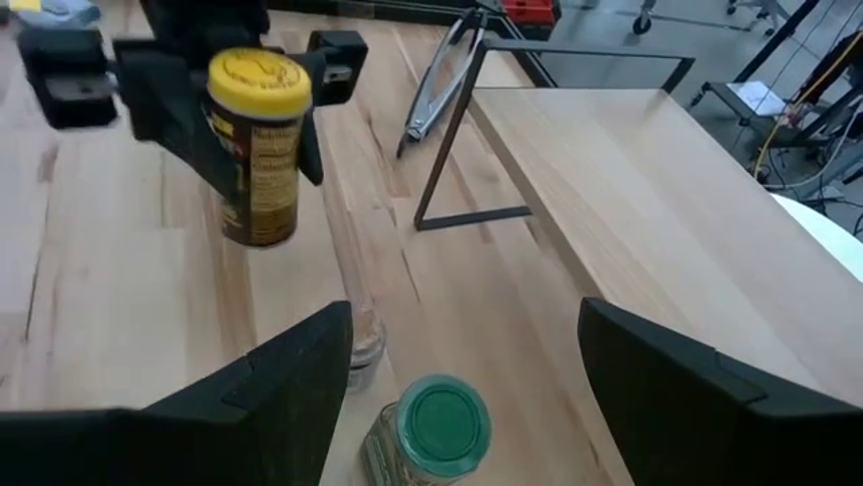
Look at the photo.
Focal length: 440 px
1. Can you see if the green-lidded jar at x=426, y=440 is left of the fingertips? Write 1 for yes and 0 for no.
1
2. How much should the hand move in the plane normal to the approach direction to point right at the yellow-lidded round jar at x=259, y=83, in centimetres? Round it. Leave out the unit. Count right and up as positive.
(-9, 5)
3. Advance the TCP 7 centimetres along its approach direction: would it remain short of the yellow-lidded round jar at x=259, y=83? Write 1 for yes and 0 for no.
1
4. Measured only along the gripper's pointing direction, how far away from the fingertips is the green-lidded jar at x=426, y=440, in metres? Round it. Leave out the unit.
0.05
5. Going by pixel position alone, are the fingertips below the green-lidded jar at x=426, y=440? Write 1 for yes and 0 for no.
0
